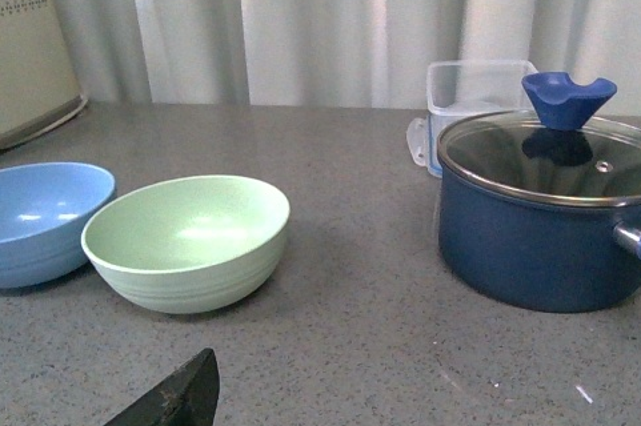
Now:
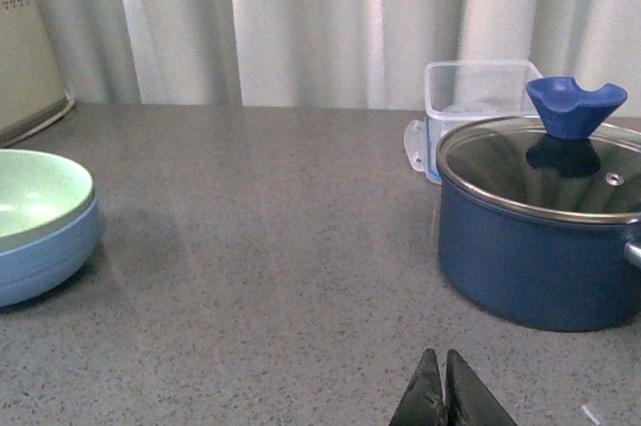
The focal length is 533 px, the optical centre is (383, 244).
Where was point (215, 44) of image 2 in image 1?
[223, 45]
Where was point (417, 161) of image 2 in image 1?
[419, 156]
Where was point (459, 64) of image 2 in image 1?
[460, 64]
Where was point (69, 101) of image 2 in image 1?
[83, 100]
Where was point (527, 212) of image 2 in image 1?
[521, 196]
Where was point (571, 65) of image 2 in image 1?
[569, 65]
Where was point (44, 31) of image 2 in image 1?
[60, 32]
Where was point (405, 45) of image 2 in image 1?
[408, 46]
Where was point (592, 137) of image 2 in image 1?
[585, 130]
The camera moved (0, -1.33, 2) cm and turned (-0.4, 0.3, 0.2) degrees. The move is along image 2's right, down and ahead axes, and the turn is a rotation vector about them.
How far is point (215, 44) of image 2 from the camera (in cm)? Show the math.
In image 1: (223, 45)
Lens distortion: small
With the camera's turn undone = (223, 45) rotated by (0.4, -0.3, -0.2) degrees = (219, 41)
Shift in x = 219 − 215 = 4 px, too small to triangulate
Depth ≈ 75.6 cm
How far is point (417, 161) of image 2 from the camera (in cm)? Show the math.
In image 1: (419, 156)
Lens distortion: small
With the camera's turn undone = (419, 156) rotated by (0.4, -0.3, -0.2) degrees = (416, 152)
Shift in y = 152 − 161 = -9 px, too small to triangulate
Depth ≈ 57.9 cm
